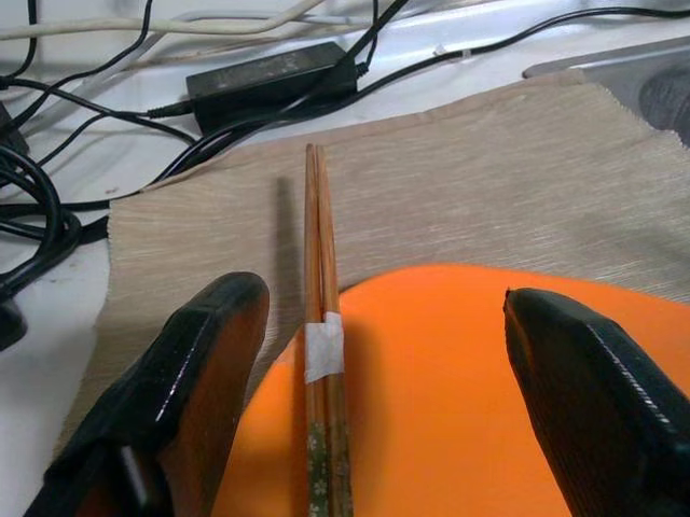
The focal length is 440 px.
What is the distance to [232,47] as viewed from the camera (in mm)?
369

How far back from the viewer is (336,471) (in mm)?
133

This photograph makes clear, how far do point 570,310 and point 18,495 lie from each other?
201 mm

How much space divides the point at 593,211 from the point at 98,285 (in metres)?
0.27

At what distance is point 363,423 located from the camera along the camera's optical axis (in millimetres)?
153

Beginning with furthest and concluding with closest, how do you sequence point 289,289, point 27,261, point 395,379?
point 27,261 → point 289,289 → point 395,379

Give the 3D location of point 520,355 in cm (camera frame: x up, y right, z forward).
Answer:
(-2.2, 3.7, 9.4)

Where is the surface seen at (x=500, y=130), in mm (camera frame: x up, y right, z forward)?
(86, 104, 296)

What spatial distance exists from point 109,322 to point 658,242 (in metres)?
0.27

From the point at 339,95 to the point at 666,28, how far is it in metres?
0.31

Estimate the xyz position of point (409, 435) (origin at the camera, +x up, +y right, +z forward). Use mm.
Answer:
(-61, 21, 149)

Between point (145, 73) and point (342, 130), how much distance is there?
0.18 m

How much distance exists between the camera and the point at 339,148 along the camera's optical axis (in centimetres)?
30.4

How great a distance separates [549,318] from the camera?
0.08m

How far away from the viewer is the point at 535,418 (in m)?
0.09

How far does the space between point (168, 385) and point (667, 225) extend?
0.24m

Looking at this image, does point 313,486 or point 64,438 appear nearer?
point 313,486

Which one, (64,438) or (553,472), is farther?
(64,438)

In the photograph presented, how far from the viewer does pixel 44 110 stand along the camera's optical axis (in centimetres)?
35.9

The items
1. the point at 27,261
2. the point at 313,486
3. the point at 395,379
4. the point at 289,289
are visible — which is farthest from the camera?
the point at 27,261

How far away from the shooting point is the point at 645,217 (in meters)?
0.22

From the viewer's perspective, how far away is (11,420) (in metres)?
0.19

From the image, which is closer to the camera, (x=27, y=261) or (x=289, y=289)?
(x=289, y=289)
